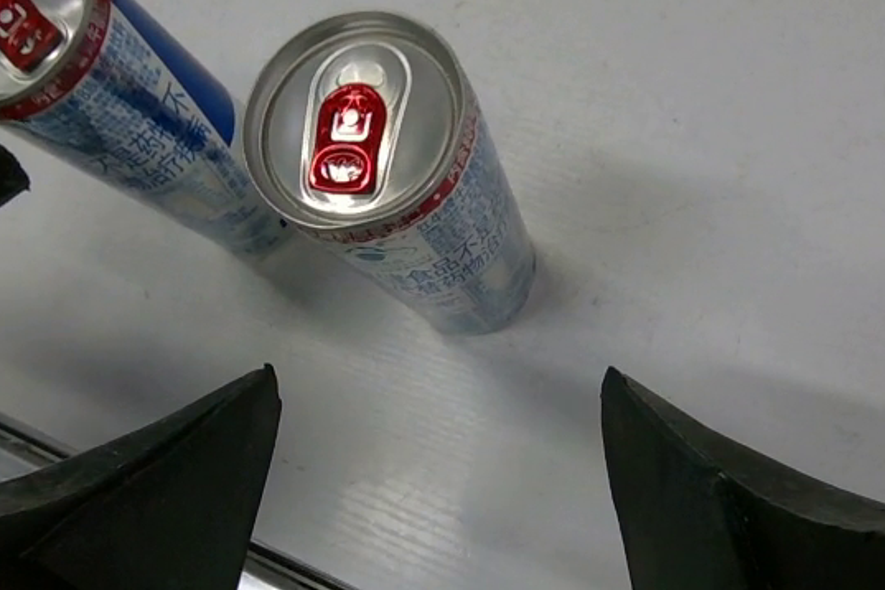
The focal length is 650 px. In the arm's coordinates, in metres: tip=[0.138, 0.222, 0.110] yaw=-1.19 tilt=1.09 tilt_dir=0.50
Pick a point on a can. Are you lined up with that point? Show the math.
Can: pixel (38, 42)
Spot straight below the gripper: (513, 411)
Offset right in the picture: about -0.098 m
Offset up in the picture: about 0.088 m
Picture right, in the arm's axes = (cos(yaw), sin(yaw)) = (cos(-1.19), sin(-1.19)) = (0.372, -0.928)
Picture up, in the arm's axes = (-sin(yaw), cos(yaw)) = (0.928, 0.372)
Move = offset right * picture right + offset up * picture up = -0.098 * (0.372, -0.928) + 0.088 * (0.928, 0.372) = (0.045, 0.124) m
Target = tip + move = (0.138, 0.222) + (0.045, 0.124) = (0.183, 0.346) m
Distance to move = sqrt(0.045^2 + 0.124^2) = 0.132 m
Lined up (within 0.02 m)? 0.132 >= 0.02, so no
